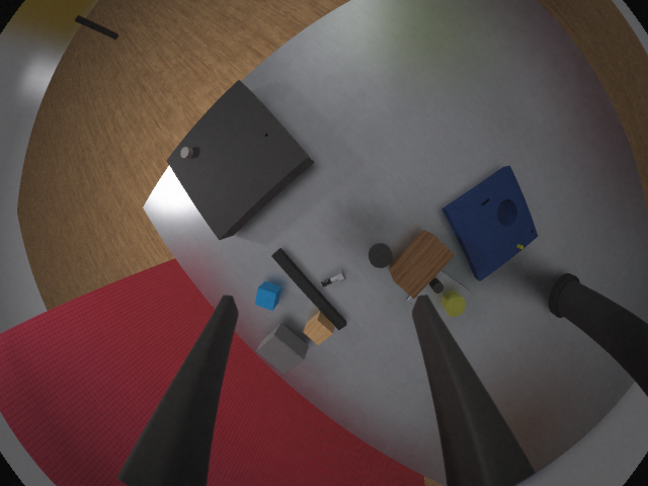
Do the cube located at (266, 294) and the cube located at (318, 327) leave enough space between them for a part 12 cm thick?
No
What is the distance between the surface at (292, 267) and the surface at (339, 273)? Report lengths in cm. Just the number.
7
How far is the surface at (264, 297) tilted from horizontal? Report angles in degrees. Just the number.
1
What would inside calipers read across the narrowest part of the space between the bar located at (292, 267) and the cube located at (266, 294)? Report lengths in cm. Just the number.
3
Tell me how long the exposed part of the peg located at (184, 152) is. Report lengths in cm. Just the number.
1
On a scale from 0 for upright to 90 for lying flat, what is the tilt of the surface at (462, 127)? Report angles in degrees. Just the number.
90
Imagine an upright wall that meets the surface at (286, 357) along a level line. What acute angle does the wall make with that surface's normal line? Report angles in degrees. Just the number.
0
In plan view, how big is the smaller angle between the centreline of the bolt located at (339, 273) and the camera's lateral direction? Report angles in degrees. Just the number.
30
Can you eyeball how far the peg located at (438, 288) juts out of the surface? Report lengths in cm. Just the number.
2
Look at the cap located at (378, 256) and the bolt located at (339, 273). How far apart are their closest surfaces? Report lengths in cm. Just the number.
4
